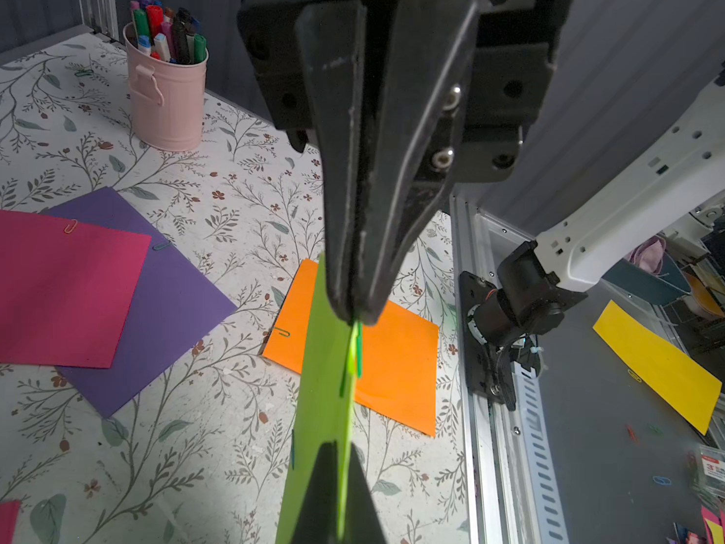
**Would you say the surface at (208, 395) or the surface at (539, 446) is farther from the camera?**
The surface at (539, 446) is the farther one.

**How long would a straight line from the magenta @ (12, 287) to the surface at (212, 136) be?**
32.2 cm

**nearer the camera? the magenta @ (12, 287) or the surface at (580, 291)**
The magenta @ (12, 287) sits closer.

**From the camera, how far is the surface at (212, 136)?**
Roughly 49.9 cm from the viewpoint.

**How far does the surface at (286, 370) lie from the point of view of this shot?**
Estimated at 34.5 cm.

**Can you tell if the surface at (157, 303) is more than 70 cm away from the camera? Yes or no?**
No

